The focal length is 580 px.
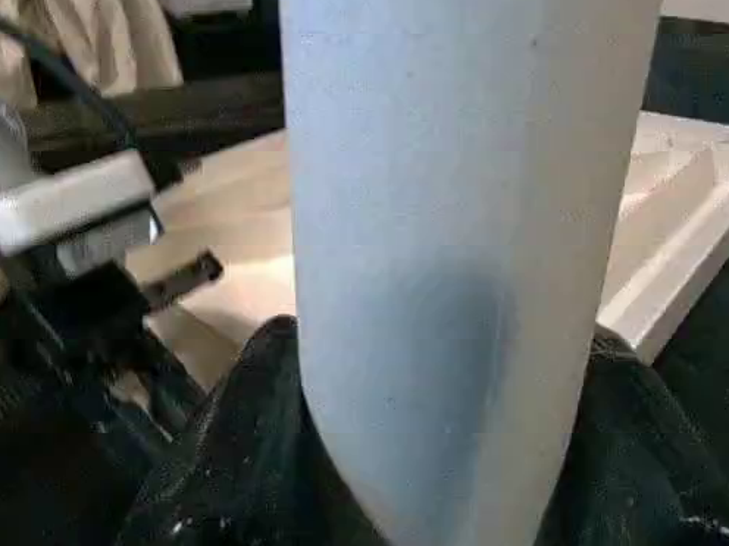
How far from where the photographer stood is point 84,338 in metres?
0.196

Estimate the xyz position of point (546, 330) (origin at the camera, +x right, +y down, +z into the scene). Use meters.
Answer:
(0.021, 0.007, 0.064)

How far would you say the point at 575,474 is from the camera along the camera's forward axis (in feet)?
0.259

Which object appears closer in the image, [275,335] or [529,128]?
[529,128]

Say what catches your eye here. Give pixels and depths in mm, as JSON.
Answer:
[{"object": "leg", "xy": [457, 234], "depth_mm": 58}]

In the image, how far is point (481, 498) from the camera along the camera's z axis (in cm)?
7.1

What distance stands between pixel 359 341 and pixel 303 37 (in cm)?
3.3

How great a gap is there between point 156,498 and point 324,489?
2.5cm

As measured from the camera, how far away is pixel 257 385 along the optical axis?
0.077 meters

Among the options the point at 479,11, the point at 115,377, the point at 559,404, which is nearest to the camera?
the point at 479,11

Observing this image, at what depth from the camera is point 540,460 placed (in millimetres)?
73

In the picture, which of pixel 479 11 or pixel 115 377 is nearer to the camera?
pixel 479 11

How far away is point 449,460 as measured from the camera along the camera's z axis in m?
0.069

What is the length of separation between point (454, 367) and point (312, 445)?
2.5 cm

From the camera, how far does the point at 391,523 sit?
0.241 ft

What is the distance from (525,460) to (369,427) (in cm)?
2.0

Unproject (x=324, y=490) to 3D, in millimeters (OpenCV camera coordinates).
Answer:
(-5, 30, 78)

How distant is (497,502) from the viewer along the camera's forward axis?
0.073 meters
